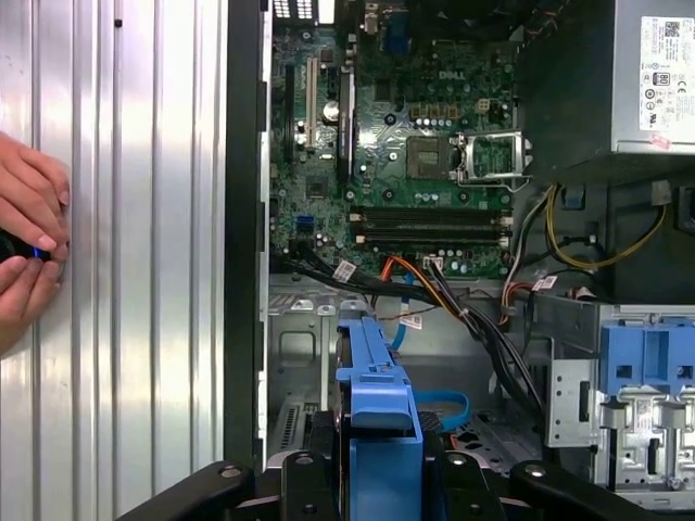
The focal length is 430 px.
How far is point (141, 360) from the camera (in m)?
0.439
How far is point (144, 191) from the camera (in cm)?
43.7
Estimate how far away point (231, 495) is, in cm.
10.2
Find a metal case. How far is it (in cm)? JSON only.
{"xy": [584, 70], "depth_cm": 32.7}
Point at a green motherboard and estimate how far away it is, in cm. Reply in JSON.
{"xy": [404, 201], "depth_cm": 43.1}
